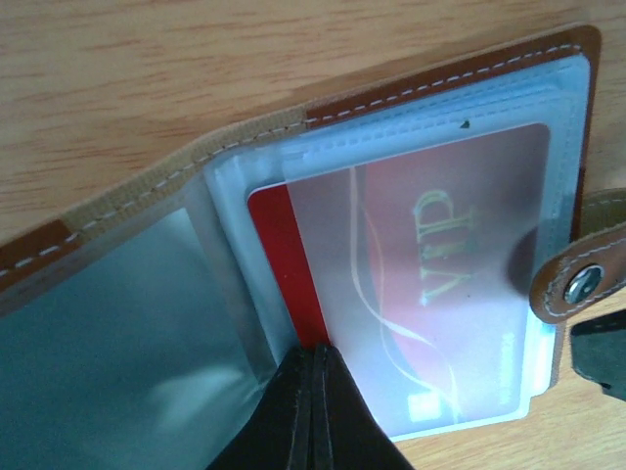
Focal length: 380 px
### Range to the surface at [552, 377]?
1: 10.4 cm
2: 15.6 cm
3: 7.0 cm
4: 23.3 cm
1

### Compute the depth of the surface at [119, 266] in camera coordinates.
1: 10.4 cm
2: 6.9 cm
2

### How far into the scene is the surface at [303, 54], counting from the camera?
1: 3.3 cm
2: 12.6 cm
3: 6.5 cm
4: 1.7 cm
3

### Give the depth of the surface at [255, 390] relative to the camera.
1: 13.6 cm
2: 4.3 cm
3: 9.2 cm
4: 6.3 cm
3

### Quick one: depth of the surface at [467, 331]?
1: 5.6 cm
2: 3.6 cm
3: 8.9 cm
3

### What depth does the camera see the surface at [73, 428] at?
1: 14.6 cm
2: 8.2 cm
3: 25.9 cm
2

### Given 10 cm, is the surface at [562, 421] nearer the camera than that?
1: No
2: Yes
1

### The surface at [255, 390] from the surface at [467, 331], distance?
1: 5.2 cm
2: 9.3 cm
1

